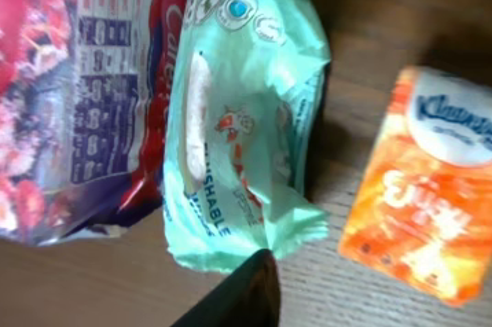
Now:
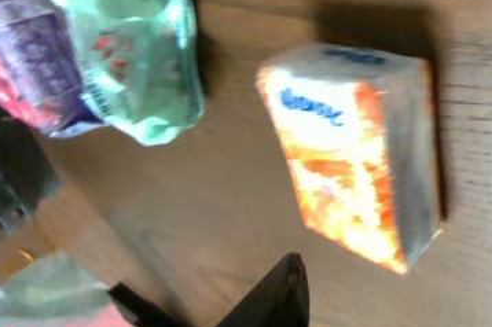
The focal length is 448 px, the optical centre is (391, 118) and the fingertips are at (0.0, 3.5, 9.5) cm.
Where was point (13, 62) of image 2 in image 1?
[57, 126]
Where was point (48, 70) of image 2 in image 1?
[94, 147]
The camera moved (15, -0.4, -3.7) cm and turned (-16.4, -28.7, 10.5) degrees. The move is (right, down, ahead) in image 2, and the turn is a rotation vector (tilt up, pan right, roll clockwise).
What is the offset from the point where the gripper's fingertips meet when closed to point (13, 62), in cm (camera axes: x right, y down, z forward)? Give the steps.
Same point in image 1: (57, 126)
Lens distortion: small
Corrected for the turn = (57, 126) rotated by (16.4, 28.7, -10.5) degrees = (320, 37)
Parallax in x = 320 - 13 = 307 px
Pixels from centre = 320 - 391 = -71 px
Depth = (focal length · move right - pixels from centre · move ahead) / parallax = (448 · 15 - (-71) · (-3.7)) / 307 = (6720 - 262.7) / 307 = 6457.3 / 307 = 21.0 cm
Right of the camera ≈ -18.0 cm
Down from the camera ≈ -2.7 cm
Offset = (right, down, depth) - fingertips = (-18.0, -2.7, 21.0) - (0.0, 3.5, 9.5) = (-18.0, -6.2, 11.5) cm
Between the fingers? no
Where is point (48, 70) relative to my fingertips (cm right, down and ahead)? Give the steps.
Same point in image 1: (94, 147)
Lens distortion: small
Corrected for the turn = (94, 147) rotated by (16.4, 28.7, -10.5) degrees = (349, 48)
Parallax in x = 349 - 48 = 301 px
Pixels from centre = 349 - 391 = -42 px
Depth = (focal length · move right - pixels from centre · move ahead) / parallax = (448 · 15 - (-42) · (-3.7)) / 301 = (6720 - 155.4) / 301 = 6564.6 / 301 = 21.8 cm
Right of the camera ≈ -16.9 cm
Down from the camera ≈ -2.4 cm
Offset = (right, down, depth) - fingertips = (-16.9, -2.4, 21.8) - (0.0, 3.5, 9.5) = (-16.9, -5.9, 12.3) cm
Between the fingers? no
